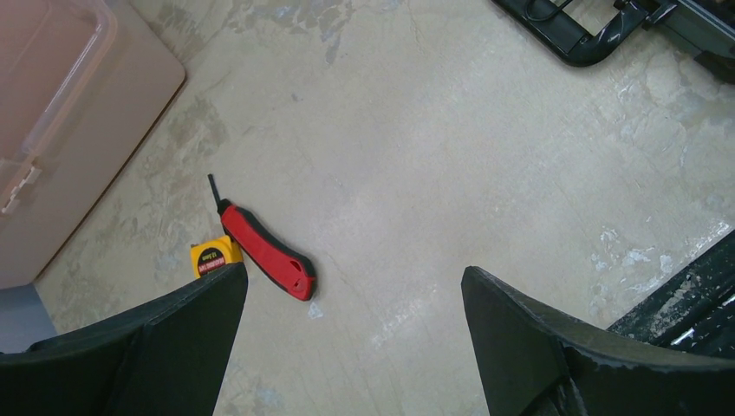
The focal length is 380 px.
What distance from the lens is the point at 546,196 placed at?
325 mm

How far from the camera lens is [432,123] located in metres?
0.36

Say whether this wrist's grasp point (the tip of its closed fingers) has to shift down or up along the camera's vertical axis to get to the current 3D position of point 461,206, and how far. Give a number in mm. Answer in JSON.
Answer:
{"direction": "up", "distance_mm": 27}

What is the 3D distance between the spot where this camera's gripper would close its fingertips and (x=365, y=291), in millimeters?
234

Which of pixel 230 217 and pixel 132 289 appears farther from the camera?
pixel 132 289

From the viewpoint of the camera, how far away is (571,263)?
12.39 inches

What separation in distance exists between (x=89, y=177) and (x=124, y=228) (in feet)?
0.25

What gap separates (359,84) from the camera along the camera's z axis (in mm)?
394

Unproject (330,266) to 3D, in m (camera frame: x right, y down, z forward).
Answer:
(-0.043, 0.059, 0.389)

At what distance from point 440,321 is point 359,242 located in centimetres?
11.0

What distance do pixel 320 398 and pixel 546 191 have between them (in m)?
0.30

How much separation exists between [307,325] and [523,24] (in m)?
0.36

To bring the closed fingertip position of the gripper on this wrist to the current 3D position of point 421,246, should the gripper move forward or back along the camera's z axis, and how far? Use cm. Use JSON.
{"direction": "forward", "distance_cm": 21.1}

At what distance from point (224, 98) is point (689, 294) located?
19.64 inches

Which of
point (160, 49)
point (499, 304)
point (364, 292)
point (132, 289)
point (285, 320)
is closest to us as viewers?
point (499, 304)

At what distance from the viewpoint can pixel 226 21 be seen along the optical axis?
46.2 cm

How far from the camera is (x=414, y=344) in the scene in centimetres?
35.4

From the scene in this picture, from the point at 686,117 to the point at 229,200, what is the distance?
0.45 m

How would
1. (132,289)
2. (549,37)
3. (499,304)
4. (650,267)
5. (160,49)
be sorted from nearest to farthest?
(499,304) → (650,267) → (549,37) → (160,49) → (132,289)

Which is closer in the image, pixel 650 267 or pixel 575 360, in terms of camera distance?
pixel 575 360

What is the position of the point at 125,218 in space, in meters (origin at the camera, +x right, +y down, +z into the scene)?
(-0.330, 0.012, 0.495)

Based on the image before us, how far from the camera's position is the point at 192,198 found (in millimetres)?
459

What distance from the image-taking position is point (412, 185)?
36.6 centimetres

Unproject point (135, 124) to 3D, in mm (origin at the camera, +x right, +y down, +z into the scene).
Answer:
(-293, -106, 460)

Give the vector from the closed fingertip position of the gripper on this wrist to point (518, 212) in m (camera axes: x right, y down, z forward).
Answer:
(0.138, -0.022, 0.183)

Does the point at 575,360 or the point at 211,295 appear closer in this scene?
the point at 575,360

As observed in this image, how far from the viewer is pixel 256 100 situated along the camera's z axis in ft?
1.43
